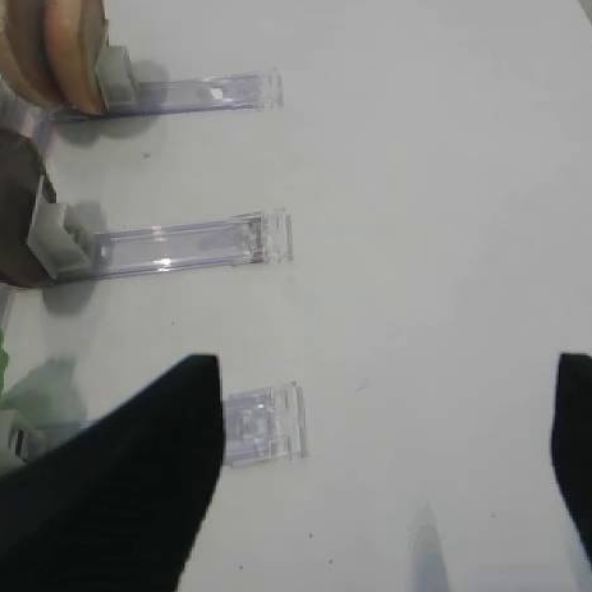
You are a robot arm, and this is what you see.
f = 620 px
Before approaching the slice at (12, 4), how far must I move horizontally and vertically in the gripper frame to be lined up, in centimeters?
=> To line the gripper up with the slice at (12, 4) in its own frame, it should move 19.2 centimeters left and 7.4 centimeters up.
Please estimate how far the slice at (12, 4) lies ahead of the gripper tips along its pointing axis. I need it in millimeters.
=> 246 millimeters along the approach axis.
